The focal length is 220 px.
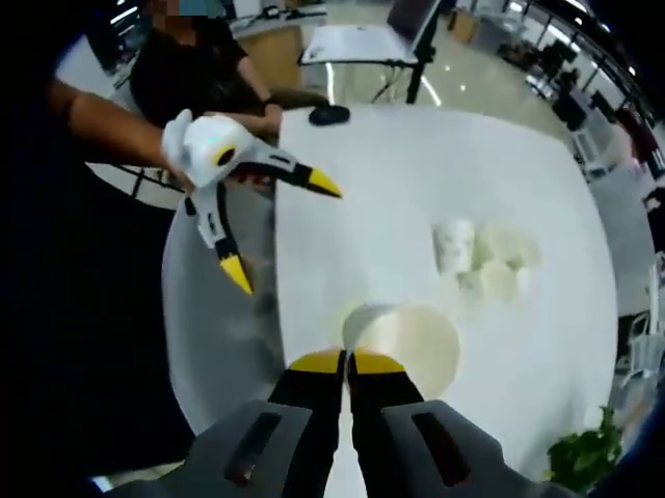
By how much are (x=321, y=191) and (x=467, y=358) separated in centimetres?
36.9

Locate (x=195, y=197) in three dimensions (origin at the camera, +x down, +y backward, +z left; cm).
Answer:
(-6.0, -19.8, 16.2)

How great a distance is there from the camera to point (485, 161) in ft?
1.444

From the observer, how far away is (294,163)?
0.797 ft

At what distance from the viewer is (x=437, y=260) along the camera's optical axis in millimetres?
369

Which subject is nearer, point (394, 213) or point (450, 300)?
point (450, 300)

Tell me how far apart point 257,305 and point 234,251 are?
16.7 cm

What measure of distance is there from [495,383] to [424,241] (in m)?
0.328

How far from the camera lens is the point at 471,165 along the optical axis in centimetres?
43.3

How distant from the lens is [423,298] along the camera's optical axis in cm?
35.1

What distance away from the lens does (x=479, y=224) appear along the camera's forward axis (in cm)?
39.0

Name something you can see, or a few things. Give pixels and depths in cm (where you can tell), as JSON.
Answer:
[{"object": "green plant", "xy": [585, 457]}, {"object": "dark mouse", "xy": [329, 115], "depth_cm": 44.8}, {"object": "laptop", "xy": [366, 31]}]

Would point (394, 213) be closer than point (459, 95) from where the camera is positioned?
Yes

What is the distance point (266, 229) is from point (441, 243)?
0.313m

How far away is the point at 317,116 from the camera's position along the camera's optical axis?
0.449m

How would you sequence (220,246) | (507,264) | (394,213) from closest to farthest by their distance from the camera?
(220,246), (507,264), (394,213)

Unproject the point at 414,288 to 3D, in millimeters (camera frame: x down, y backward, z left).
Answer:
(62, -355, -120)

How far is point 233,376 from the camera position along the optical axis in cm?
27.5
